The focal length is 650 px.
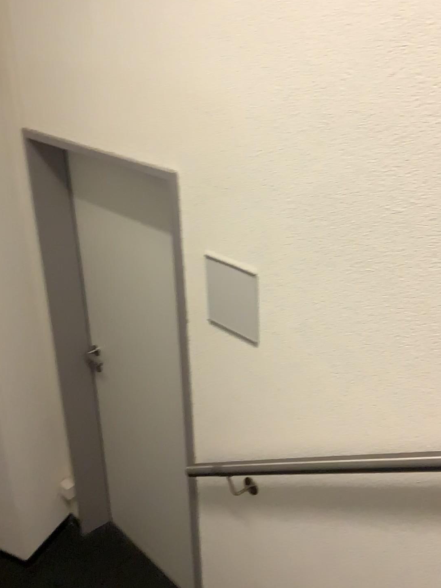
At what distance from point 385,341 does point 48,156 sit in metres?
1.70

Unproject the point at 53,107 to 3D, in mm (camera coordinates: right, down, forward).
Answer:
(-568, -636, 2211)

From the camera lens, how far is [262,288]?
169 centimetres

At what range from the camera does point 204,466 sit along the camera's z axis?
218cm

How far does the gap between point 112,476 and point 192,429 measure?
1176mm

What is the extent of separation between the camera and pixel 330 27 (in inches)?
50.5

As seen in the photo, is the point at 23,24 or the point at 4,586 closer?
the point at 23,24

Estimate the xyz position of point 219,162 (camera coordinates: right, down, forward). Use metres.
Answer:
(0.00, -0.34, 1.66)

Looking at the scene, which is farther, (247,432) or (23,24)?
(23,24)

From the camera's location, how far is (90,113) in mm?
2045

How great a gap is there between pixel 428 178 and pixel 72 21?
50.4 inches

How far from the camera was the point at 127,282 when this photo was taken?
2488 millimetres

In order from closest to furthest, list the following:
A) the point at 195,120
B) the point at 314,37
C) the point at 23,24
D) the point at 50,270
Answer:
the point at 314,37 → the point at 195,120 → the point at 23,24 → the point at 50,270

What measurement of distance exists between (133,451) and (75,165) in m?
1.26

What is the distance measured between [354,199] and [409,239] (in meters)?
0.15

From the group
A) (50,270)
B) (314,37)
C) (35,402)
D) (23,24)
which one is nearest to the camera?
(314,37)

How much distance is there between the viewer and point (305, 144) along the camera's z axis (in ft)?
4.69

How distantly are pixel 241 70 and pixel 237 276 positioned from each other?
0.53 meters

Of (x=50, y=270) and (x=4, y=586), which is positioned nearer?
(x=50, y=270)

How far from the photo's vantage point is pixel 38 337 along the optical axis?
293cm

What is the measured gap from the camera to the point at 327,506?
1.78 metres

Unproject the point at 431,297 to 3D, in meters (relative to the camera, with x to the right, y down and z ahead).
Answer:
(0.43, 0.01, 1.31)

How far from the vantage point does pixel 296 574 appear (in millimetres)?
1983
